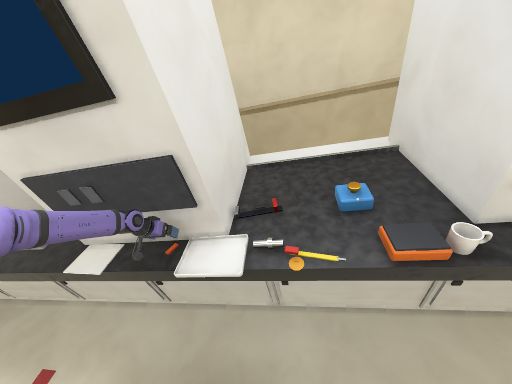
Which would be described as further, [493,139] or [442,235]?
[442,235]

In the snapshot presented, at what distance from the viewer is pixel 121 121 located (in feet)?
1.94

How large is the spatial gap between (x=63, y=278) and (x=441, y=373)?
76.80 inches

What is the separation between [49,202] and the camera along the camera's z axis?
0.84 meters

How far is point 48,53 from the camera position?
19.00 inches

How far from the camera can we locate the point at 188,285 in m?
1.36

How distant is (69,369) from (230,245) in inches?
66.06

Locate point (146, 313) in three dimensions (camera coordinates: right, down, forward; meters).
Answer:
(-0.886, 0.983, 1.597)

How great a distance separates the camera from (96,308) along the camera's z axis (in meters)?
1.73

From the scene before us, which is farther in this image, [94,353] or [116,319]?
[116,319]

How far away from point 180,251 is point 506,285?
5.233 ft

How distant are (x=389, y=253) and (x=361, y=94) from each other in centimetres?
265.0

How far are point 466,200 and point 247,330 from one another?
54.44 inches

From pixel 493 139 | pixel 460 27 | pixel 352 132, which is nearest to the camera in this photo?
pixel 493 139

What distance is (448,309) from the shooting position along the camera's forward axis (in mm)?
1206

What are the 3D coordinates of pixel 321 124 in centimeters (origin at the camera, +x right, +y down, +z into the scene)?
(96.3, -99.2, 290.3)

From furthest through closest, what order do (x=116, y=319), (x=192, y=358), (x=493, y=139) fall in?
(x=116, y=319) > (x=192, y=358) > (x=493, y=139)

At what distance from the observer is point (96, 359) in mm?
1403

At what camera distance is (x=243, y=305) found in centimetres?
148.8

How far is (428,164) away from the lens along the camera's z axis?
2.906 ft

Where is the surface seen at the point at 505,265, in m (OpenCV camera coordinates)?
(0.710, 0.209, 0.562)

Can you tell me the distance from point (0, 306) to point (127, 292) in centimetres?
163.4

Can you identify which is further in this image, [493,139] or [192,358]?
[192,358]
